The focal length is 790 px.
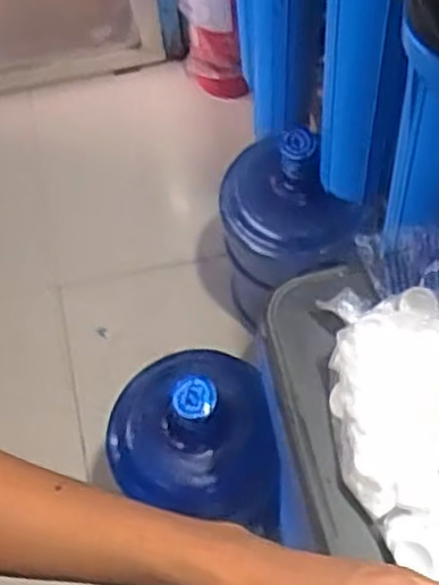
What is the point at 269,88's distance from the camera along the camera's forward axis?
1.654m

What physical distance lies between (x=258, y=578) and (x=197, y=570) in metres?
0.033

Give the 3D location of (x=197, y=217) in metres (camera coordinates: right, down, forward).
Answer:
(-0.042, -0.156, 1.708)

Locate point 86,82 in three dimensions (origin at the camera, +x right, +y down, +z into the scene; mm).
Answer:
(-283, -454, 1832)

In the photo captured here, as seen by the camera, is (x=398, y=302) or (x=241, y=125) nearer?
(x=398, y=302)

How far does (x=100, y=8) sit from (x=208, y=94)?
1.247 ft

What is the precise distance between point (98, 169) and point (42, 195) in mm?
133

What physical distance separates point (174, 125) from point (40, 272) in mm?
450

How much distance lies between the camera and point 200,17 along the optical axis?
1652 mm

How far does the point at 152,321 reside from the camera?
1.553 meters

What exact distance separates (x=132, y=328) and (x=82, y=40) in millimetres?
736

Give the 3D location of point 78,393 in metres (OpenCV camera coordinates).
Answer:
(-0.270, 0.199, 1.569)

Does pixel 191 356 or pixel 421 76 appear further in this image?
pixel 191 356

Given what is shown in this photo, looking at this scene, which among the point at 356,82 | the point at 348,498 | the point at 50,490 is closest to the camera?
the point at 50,490

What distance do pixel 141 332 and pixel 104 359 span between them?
0.293 feet

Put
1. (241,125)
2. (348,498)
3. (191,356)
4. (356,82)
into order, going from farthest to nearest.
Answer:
(241,125) > (191,356) > (356,82) > (348,498)

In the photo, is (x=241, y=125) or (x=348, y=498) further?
(x=241, y=125)

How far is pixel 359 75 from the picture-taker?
3.290 ft

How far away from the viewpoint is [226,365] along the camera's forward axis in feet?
3.732

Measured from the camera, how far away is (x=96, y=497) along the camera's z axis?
441 mm

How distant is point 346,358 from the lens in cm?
61.8

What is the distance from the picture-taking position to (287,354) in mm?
690

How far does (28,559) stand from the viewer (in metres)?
0.440
